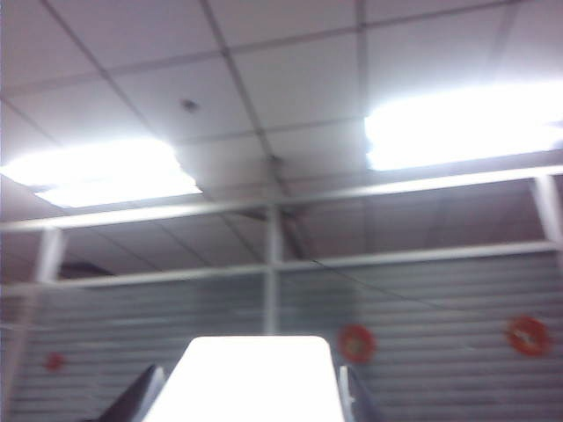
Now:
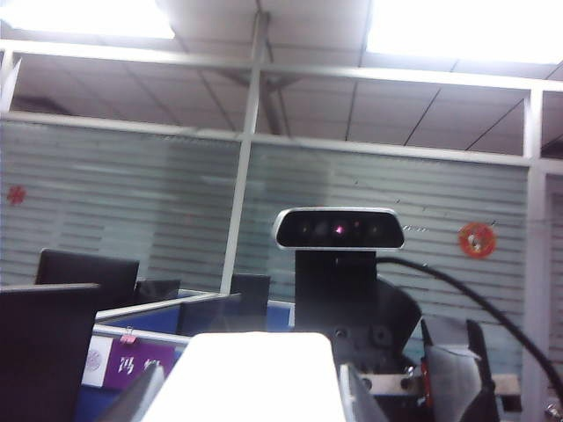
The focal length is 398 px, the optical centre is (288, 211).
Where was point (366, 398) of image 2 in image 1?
on the gripper
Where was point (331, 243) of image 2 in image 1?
moved
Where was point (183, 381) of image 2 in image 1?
on the gripper
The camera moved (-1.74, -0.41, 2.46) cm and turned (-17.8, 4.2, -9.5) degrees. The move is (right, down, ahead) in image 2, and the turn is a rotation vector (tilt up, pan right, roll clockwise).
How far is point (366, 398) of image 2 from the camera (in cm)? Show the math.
Match in image 1: it moves with the camera, so can't triangulate
Depth by eye ≈ 8.5 cm
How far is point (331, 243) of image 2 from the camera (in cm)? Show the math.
Match in image 1: it moved, so can't triangulate
Depth by eye ≈ 20.7 cm
